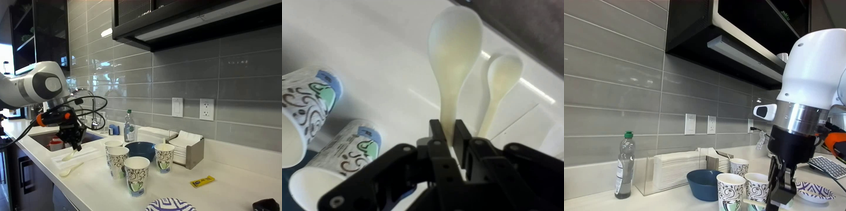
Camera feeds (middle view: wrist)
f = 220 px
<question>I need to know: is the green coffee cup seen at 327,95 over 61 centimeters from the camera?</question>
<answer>no</answer>
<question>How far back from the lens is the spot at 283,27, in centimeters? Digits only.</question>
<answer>25.9</answer>
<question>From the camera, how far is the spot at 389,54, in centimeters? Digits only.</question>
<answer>26.1</answer>
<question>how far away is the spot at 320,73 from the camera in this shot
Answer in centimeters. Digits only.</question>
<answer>25.4</answer>
